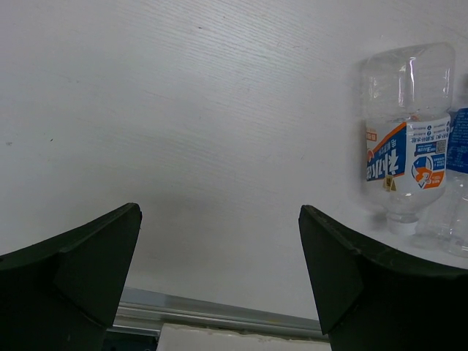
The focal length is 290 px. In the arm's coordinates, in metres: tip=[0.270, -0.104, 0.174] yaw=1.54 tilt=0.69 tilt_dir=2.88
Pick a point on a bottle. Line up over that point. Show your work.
Bottle: pixel (406, 80)
Going straight down, the gripper lands at: (196, 161)
Offset right in the image ≈ 0.208 m
Offset up in the image ≈ 0.082 m
Image right, in the arm's axes = (cos(yaw), sin(yaw)) = (cos(1.54), sin(1.54)) = (0.031, 1.000)
Image up, in the arm's axes = (-sin(yaw), cos(yaw)) = (-1.000, 0.031)
Move = offset right * image right + offset up * image up = 0.208 * (0.031, 1.000) + 0.082 * (-1.000, 0.031) = (-0.076, 0.211) m
Target = tip + move = (0.270, -0.104) + (-0.076, 0.211) = (0.194, 0.107) m
Length of the move = sqrt((-0.076)^2 + 0.211^2) = 0.224 m
Lined up to begin with (within 0.02 m)? 0.224 >= 0.02, so no
